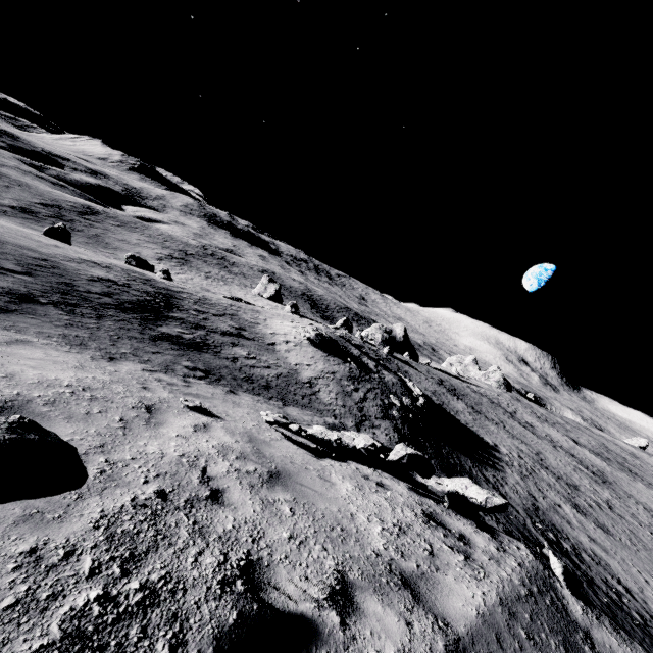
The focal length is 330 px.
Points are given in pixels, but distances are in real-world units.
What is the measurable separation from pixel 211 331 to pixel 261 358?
3346 millimetres

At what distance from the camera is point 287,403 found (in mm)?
15234

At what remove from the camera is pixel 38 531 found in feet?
9.79

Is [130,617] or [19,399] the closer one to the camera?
[130,617]

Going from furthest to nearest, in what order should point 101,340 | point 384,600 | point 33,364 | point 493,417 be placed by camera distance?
point 493,417 → point 101,340 → point 33,364 → point 384,600

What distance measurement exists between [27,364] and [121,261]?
49248 millimetres

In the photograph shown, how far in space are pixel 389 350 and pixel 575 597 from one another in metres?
46.2

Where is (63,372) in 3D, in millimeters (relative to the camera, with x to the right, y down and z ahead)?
(-5190, 917, 6449)

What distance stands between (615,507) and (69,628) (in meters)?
46.8

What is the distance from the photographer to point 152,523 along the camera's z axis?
3.58 metres

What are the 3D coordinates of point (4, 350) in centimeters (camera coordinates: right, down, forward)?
(-639, 48, 648)

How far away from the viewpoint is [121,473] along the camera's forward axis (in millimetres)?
4234

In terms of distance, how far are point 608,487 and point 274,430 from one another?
167 ft

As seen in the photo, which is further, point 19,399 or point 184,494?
point 19,399

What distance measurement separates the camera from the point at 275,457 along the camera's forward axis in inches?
267

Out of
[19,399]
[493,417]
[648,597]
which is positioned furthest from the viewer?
[493,417]

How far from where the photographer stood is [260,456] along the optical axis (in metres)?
6.42

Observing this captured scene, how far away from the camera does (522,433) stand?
47.4 meters

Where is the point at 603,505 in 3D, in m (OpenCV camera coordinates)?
(27.02, 17.46, 31.84)

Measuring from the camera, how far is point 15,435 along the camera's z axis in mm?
2654

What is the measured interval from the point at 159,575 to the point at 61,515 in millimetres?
1204

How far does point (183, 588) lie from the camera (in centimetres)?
295

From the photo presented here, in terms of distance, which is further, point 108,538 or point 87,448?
point 87,448
